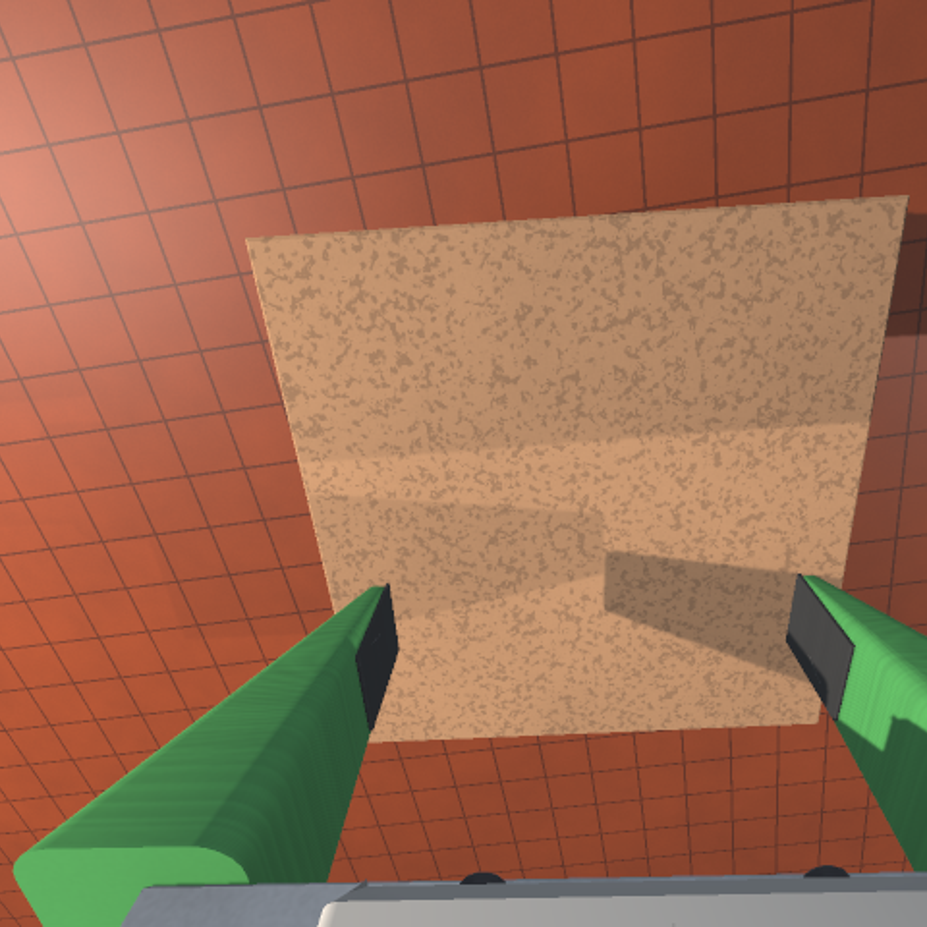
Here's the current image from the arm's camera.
sideways move to pixel column 808, row 109 - 0.07 m right
TCP lateral offset to pixel column 443, row 514 - 0.04 m left
pixel column 808, row 109 above/below tool axis (wrist cam) - 0.11 m up
the box near column 586, row 450 forward distance from tips along the tool axis - 0.03 m
